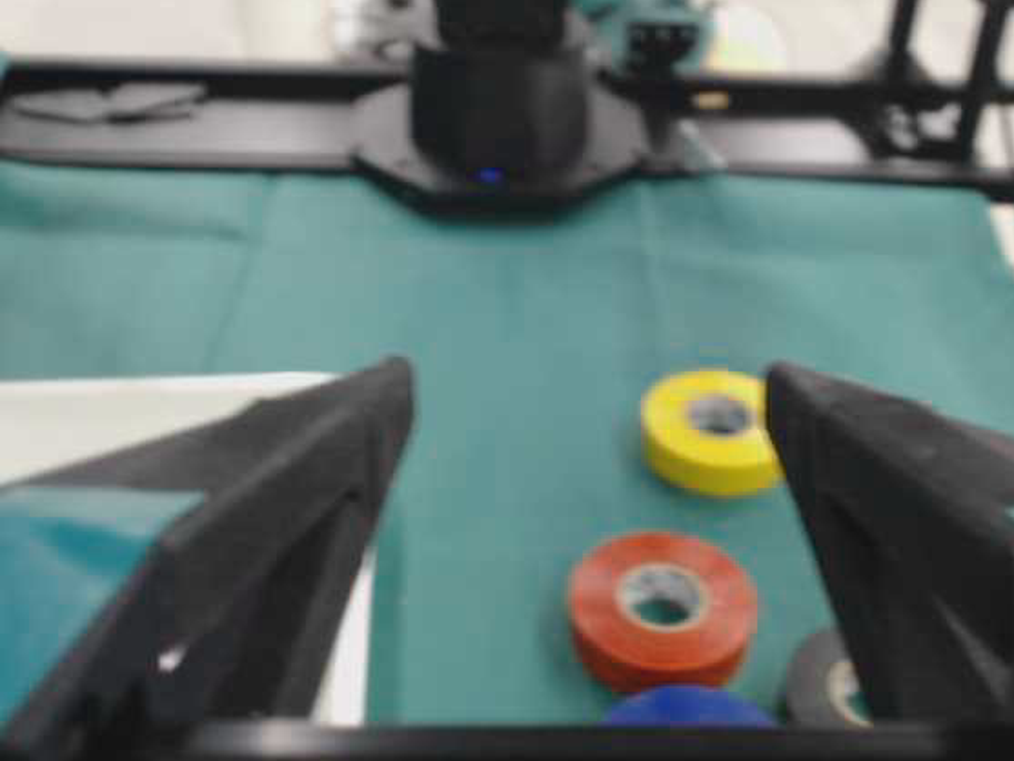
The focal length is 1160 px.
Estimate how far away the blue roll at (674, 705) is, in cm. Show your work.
Physical span: about 5.1 cm
Edges: (618, 705), (756, 706)
Span in pixels = sqrt((756 - 618)^2 + (706 - 705)^2) = 138 px
Depth = focal length * physical span / span in pixels = 1160 * 5.1 / 138 = 42.9 cm
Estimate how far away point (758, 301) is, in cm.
69.6
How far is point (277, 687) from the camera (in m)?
0.126
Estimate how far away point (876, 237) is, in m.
0.769
